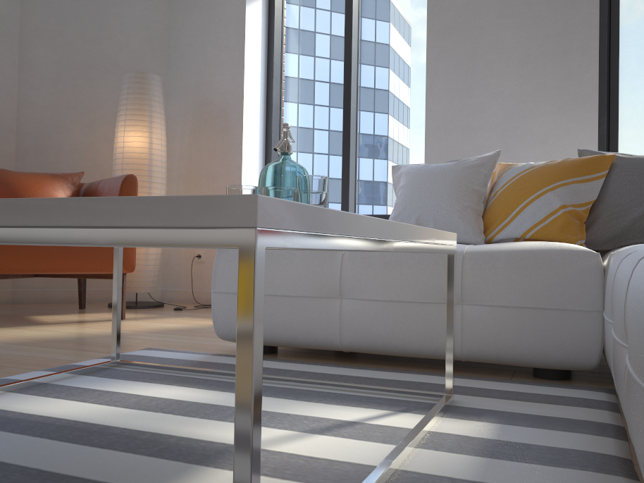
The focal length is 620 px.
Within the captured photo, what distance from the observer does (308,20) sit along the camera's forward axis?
4.74 m

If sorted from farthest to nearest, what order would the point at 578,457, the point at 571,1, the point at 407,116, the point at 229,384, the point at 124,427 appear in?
the point at 407,116
the point at 571,1
the point at 229,384
the point at 124,427
the point at 578,457

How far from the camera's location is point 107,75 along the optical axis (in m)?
4.49

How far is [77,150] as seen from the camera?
441cm

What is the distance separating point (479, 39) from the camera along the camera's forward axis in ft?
12.4

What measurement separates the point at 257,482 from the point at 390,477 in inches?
19.7

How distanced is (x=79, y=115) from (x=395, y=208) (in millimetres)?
2709

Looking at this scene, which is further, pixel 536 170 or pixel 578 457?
pixel 536 170

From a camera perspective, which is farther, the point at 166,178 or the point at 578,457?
the point at 166,178

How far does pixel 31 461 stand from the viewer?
111cm

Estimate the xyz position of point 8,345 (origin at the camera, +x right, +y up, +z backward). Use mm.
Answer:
(-1230, -407, -2477)

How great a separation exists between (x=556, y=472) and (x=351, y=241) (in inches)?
23.3

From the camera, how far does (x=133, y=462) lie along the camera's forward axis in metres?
1.11

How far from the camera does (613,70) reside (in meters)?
3.88

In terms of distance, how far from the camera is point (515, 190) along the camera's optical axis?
255 centimetres

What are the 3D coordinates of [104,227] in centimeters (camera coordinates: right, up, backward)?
(-23, 2, -68)

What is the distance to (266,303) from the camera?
2230 millimetres

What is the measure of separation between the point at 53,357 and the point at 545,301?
5.47ft

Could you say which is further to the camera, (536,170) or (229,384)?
(536,170)

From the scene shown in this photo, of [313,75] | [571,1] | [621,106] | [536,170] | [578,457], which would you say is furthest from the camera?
[313,75]

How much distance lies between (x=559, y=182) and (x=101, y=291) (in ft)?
10.7

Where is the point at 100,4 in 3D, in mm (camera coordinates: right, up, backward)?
(-1581, 1690, -4476)

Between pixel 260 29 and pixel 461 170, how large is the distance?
8.29 ft
